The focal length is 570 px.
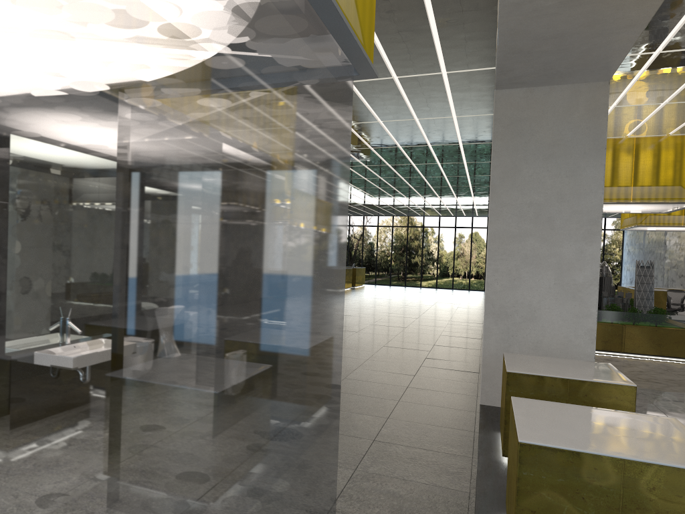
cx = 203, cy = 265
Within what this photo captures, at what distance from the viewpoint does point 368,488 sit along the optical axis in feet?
20.0

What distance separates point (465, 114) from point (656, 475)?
36.9ft

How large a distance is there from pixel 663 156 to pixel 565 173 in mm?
8528

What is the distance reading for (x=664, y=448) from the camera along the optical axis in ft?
13.7

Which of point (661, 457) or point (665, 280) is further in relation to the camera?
point (665, 280)

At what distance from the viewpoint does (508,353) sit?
817cm

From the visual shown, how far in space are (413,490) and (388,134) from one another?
12.0 meters

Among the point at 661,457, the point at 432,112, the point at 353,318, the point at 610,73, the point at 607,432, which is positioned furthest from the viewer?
the point at 353,318

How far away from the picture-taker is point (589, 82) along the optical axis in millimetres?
9084

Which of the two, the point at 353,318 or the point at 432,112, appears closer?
the point at 432,112

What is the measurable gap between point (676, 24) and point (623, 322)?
34.7 feet

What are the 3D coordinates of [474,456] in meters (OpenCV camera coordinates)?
(3.40, 2.41, 7.19)

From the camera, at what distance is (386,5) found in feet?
25.5

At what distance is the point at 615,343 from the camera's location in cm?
1573

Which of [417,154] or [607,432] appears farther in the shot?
[417,154]

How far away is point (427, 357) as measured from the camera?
14.3 m

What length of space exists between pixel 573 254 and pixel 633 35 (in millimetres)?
3443

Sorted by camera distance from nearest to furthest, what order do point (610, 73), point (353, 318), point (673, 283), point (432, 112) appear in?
point (610, 73) → point (432, 112) → point (353, 318) → point (673, 283)

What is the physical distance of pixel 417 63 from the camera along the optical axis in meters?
10.1

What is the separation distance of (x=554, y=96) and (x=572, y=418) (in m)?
6.53

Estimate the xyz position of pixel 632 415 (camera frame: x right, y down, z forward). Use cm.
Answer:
(378, 133, 505)

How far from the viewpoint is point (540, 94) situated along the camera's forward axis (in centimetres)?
938

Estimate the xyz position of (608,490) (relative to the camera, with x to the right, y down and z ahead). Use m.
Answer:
(2.83, 1.57, 4.00)
